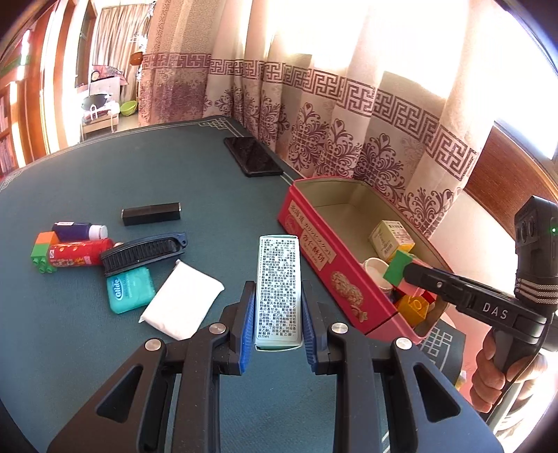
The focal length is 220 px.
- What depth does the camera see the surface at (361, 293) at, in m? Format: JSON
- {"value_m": 0.191}
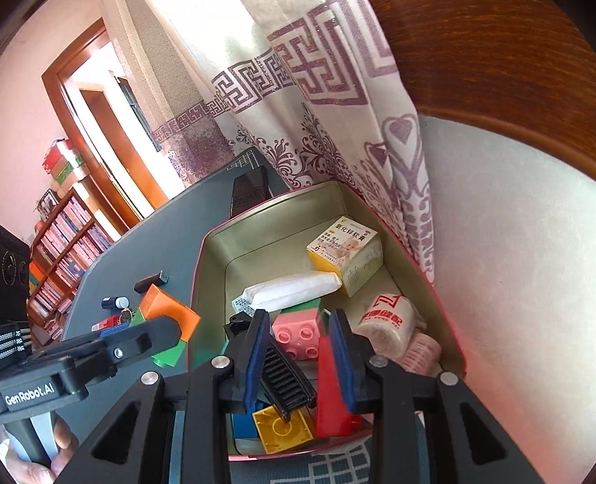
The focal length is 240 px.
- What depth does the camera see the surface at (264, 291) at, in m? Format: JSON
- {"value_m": 0.178}
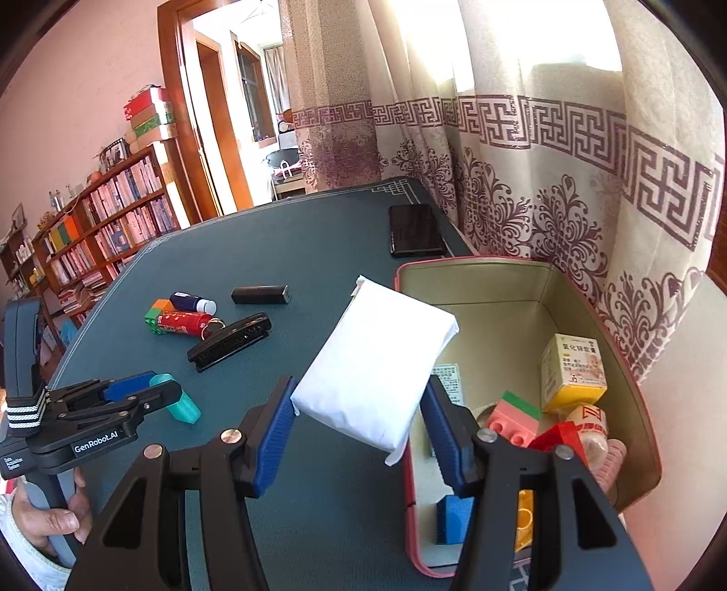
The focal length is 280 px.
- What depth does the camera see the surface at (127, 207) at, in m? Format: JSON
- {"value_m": 1.110}
